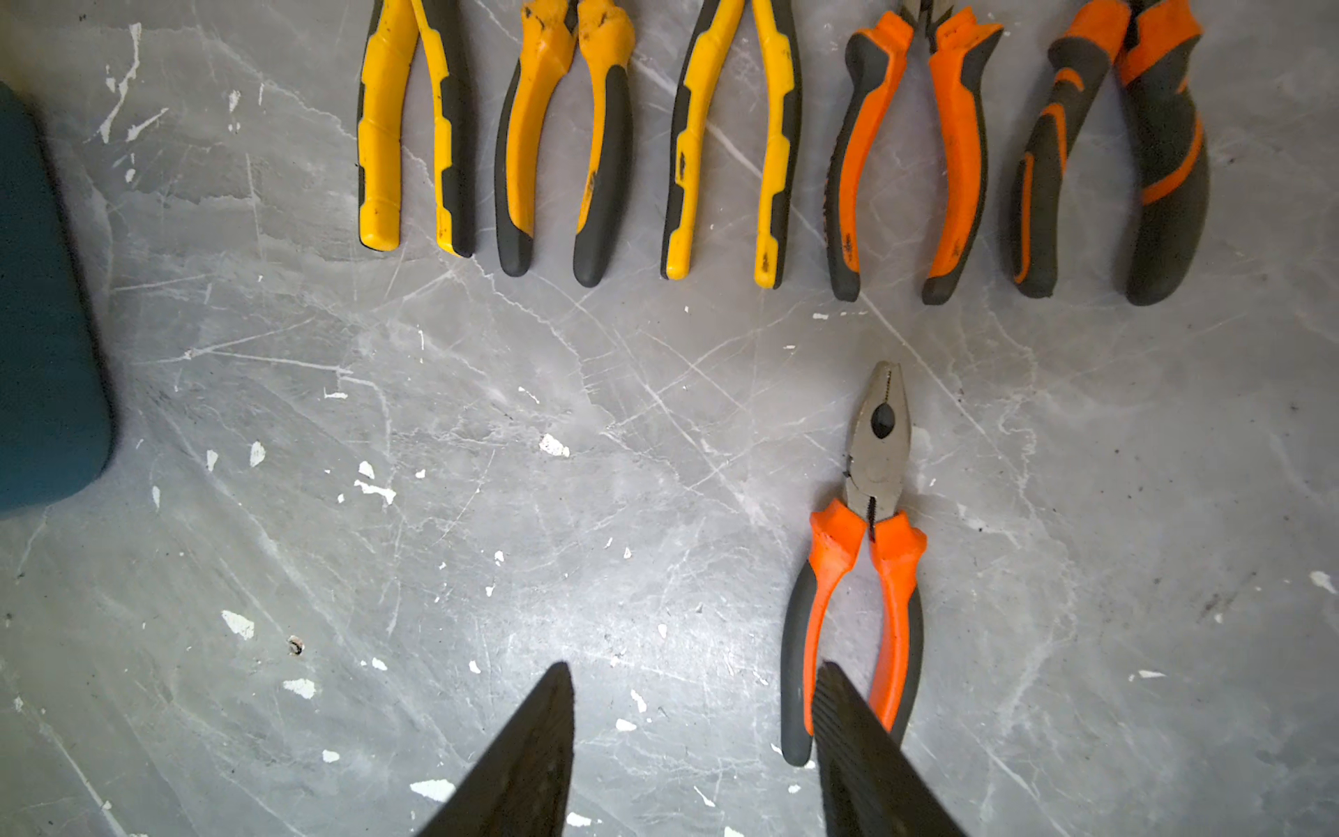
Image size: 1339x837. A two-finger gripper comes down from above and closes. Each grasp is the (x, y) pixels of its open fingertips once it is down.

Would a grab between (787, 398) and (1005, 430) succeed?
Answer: No

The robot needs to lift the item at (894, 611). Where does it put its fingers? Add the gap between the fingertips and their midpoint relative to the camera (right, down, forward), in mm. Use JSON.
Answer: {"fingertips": [[766, 561], [942, 574]], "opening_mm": 71, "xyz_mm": [72, 58, 199]}

